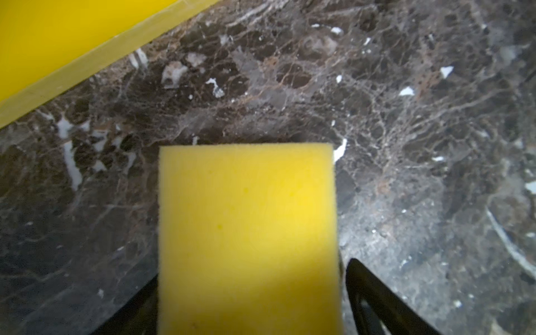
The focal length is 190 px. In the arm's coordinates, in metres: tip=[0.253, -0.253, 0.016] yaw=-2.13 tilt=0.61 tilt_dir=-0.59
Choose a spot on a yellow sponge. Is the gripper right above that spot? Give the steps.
Yellow sponge: at (248, 277)
Spot straight below the gripper: (261, 270)
Offset right in the picture ≈ -0.005 m
Offset up in the picture ≈ 0.008 m (as if seen from straight overhead; perspective puts the point's pixel below the landing spot)
Picture right, in the arm's axes = (cos(yaw), sin(yaw)) = (cos(-2.13), sin(-2.13)) = (-0.531, -0.848)
Picture up, in the arm's axes = (-sin(yaw), cos(yaw)) = (0.848, -0.531)
Move = offset right * picture right + offset up * picture up = -0.005 * (-0.531, -0.848) + 0.008 * (0.848, -0.531) = (0.009, 0.000) m
Goal = tip + move = (0.253, -0.253) + (0.009, 0.000) = (0.262, -0.253) m
Length of the move = sqrt(0.009^2 + 0.000^2) = 0.009 m
Lined up (within 0.02 m)? 0.009 < 0.02, so yes
